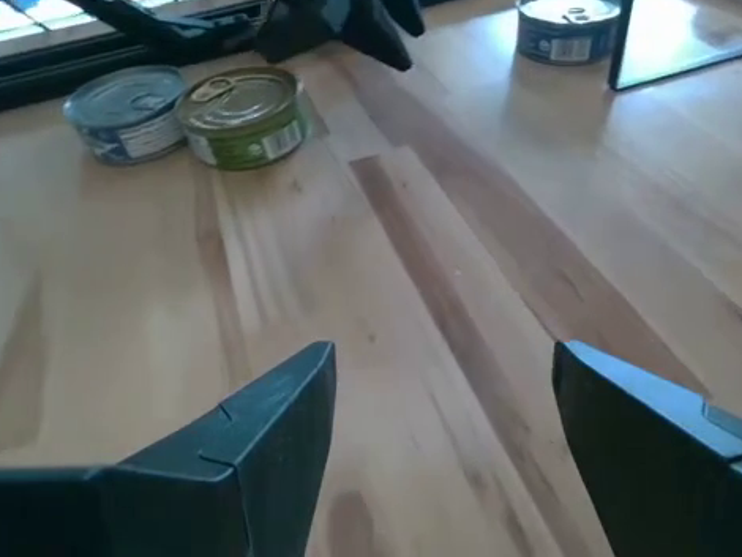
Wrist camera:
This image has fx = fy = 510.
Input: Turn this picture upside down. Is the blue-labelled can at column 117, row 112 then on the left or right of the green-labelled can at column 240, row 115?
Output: right
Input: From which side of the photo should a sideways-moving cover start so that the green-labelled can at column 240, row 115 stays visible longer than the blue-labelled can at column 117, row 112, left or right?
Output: left
